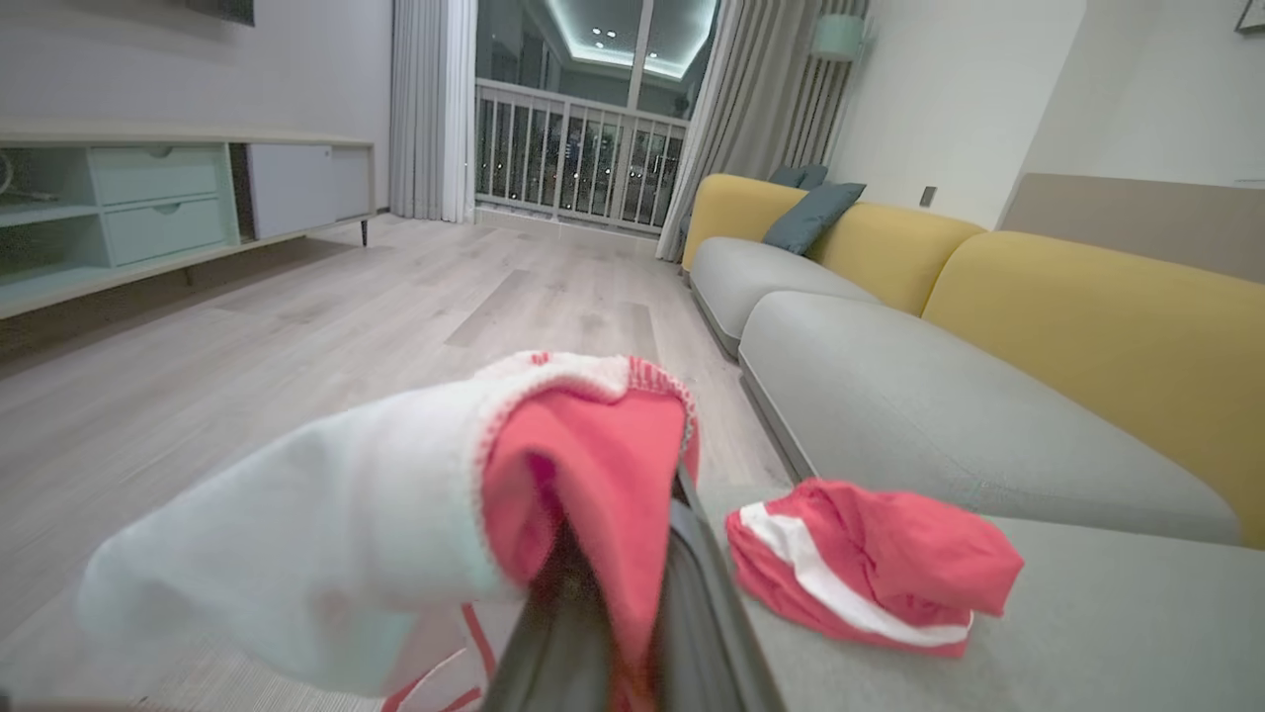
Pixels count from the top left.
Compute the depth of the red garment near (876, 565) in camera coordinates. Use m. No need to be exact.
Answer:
It's about 0.34 meters away.
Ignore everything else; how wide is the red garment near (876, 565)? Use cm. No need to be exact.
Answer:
Close to 10 centimeters.
